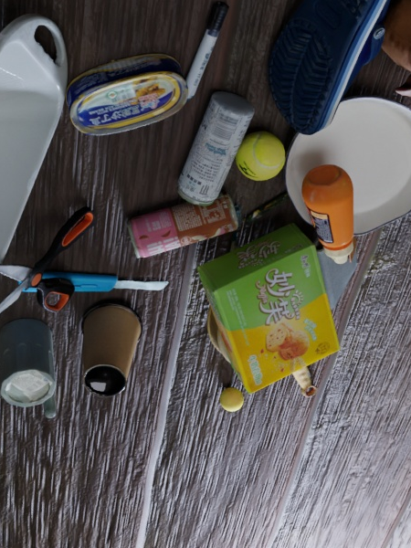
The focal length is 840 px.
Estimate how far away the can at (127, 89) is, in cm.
101.9
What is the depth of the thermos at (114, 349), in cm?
122.2
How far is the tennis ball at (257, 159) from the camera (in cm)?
110.5
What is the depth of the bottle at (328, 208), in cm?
111.9
